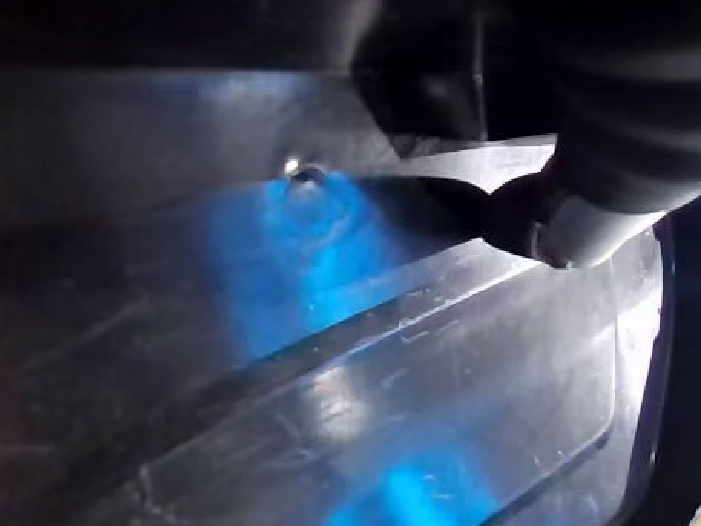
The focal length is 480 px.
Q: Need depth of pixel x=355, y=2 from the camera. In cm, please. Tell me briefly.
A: In camera coordinates, pixel x=355, y=2 has a depth of 7.2 centimeters.
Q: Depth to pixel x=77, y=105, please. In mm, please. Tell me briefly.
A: Pixel x=77, y=105 is at a depth of 77 millimeters.
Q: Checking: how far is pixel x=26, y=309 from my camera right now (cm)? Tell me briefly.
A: Pixel x=26, y=309 lies at roughly 7.4 centimeters from the camera.
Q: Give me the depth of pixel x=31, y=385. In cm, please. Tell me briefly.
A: Measured from the camera, pixel x=31, y=385 is 7.5 centimeters away.
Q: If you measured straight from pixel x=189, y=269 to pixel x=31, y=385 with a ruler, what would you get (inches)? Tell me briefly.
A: The actual distance between pixel x=189, y=269 and pixel x=31, y=385 is close to 1.2 inches.
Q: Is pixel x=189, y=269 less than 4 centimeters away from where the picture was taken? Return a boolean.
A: false
